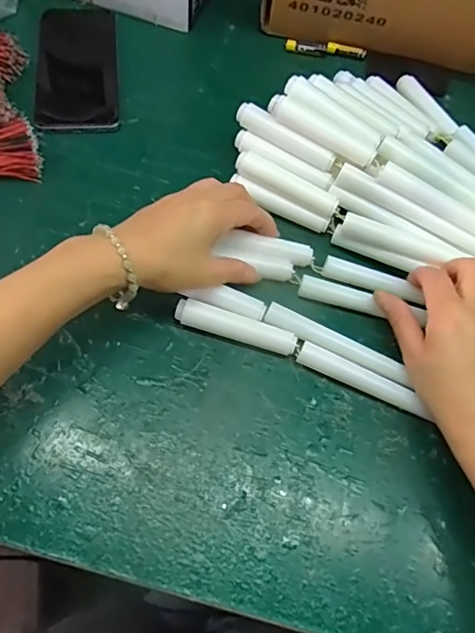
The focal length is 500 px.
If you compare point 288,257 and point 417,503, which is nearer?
point 417,503

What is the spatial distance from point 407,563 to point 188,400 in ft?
0.58

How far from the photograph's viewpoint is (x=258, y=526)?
0.32 metres

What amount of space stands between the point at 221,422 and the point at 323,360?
8.5 centimetres

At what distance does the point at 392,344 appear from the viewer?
14.81 inches

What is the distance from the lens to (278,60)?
0.51 m

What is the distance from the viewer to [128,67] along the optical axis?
18.74 inches

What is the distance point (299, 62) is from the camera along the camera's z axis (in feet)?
1.68

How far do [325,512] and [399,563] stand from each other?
5.4 cm

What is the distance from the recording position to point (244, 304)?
369 millimetres

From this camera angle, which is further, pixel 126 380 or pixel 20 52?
pixel 20 52

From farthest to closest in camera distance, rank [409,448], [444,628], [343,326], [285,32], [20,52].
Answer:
1. [285,32]
2. [20,52]
3. [343,326]
4. [409,448]
5. [444,628]

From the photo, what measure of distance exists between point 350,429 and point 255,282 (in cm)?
12.8

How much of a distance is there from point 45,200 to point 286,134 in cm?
20.4

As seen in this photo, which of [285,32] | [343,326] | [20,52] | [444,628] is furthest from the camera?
[285,32]

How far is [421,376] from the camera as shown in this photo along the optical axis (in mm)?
343

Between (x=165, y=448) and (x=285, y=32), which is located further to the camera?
(x=285, y=32)

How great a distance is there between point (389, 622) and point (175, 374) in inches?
8.06

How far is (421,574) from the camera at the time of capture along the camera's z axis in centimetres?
31.6

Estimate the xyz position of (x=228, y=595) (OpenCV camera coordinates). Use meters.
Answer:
(-0.005, 0.167, 0.300)

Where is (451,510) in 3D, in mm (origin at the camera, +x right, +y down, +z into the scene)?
(143, 130, 336)

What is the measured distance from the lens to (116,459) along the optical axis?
0.33m

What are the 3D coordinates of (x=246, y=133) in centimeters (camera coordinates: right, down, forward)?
(0.7, -15.1, 41.5)
